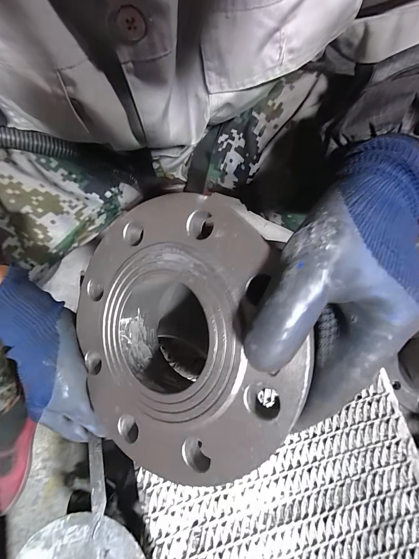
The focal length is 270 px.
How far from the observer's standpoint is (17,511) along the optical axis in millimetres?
519

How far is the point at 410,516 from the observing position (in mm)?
361

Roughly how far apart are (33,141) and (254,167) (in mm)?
253

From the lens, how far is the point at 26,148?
0.987ft

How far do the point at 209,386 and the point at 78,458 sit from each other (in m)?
0.548

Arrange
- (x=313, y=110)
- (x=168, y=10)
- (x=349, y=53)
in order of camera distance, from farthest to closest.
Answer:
(x=313, y=110), (x=349, y=53), (x=168, y=10)

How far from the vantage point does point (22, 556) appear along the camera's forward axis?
313 millimetres

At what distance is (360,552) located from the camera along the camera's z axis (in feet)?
1.151

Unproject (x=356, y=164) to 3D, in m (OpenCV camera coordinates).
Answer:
(0.085, -0.067, 0.158)

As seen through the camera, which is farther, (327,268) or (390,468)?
(390,468)

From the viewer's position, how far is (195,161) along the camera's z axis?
392 millimetres

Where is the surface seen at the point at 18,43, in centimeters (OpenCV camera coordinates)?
(-10.4, -12.8, 14.8)

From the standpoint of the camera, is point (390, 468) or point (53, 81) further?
point (390, 468)

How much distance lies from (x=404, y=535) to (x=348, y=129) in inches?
19.58

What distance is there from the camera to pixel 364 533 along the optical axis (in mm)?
358

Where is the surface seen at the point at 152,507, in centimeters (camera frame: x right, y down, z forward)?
(-7.5, 30.0, 35.9)

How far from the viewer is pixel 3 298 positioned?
8.45 inches

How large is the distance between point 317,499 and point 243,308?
1.218 feet

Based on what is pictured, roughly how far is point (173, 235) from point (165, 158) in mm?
244

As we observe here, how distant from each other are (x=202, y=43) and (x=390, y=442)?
518mm

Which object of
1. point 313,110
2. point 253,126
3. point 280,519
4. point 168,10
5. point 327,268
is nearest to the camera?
point 327,268

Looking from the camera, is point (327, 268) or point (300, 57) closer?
point (327, 268)

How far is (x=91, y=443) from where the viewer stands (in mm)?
240
